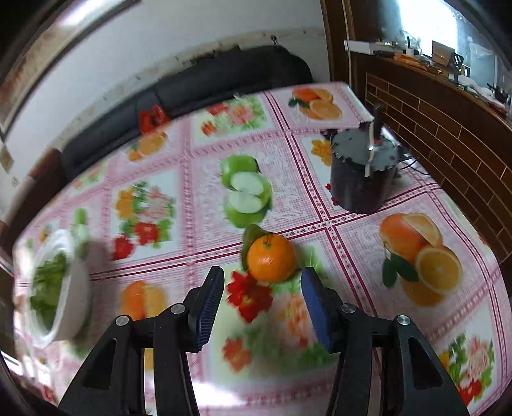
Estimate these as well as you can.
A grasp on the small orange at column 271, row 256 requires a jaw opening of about 33 millimeters.
